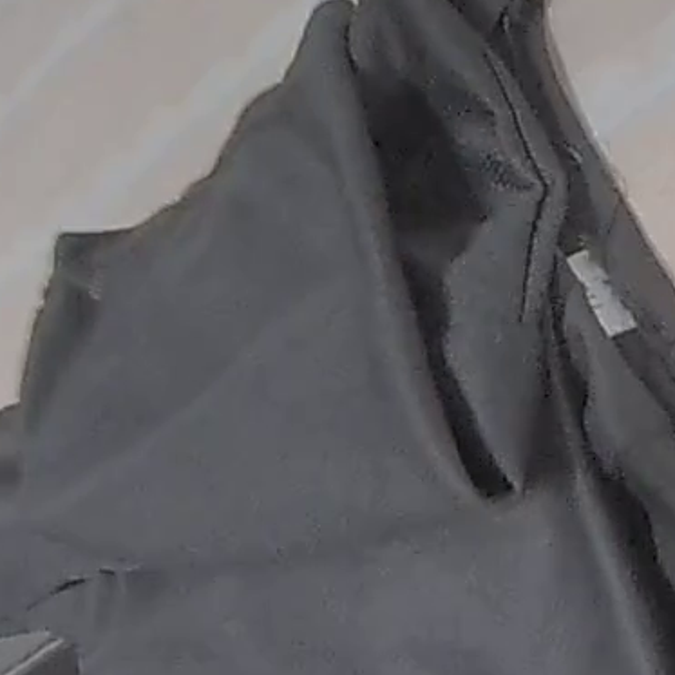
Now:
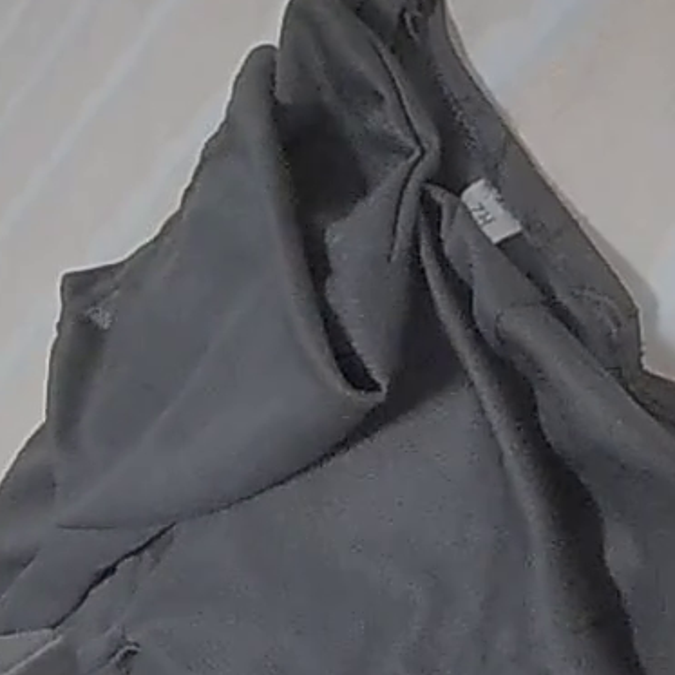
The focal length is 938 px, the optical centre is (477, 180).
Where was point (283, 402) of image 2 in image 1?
[331, 459]
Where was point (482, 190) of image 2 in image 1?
[588, 263]
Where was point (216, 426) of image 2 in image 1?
[229, 483]
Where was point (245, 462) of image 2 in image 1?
[263, 532]
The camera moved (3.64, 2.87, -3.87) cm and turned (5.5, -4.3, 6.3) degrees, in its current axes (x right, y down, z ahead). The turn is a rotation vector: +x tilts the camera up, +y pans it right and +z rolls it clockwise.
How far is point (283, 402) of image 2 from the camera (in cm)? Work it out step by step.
In image 1: (331, 459)
Lens distortion: too large to triangulate
Depth: about 22.2 cm
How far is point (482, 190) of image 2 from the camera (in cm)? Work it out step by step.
In image 1: (588, 263)
Lens distortion: small
Corrected for the turn = (588, 263) rotated by (-5.5, 4.3, -6.3) degrees = (676, 339)
Shift in x = 676 - 482 = 194 px
Pixels from centre = 676 - 477 = 199 px
Depth = (focal length * move right - pixels from centre * move ahead) / shift = (938 * 3.64 - 199 * (-3.87)) / 194 = (3414.32 - (-770.13)) / 194 = 4184.45 / 194 = 21.6 cm
